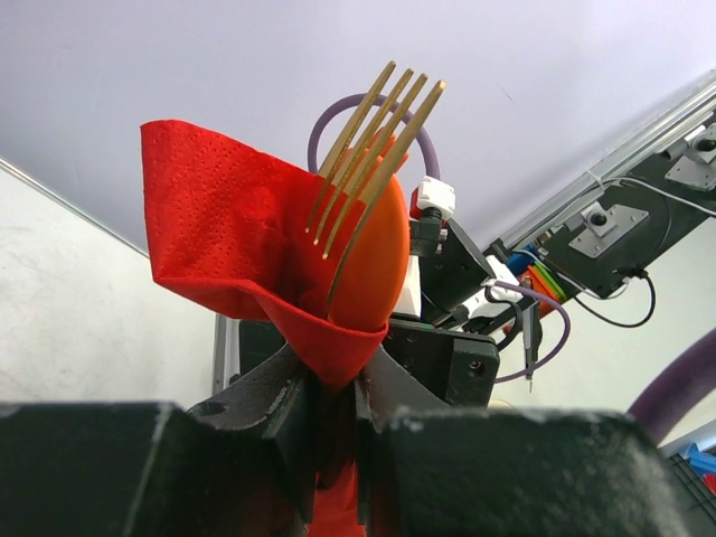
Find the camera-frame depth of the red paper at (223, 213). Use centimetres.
9.9 cm.

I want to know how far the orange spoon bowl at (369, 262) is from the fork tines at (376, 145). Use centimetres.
Around 2.4 cm, point to point.

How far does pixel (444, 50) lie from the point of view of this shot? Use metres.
Somewhere near 0.604 m.

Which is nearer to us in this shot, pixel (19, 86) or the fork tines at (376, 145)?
Closer: the fork tines at (376, 145)

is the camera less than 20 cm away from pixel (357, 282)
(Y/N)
Y

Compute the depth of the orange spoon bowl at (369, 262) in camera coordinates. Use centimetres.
It's 8.9 cm away.

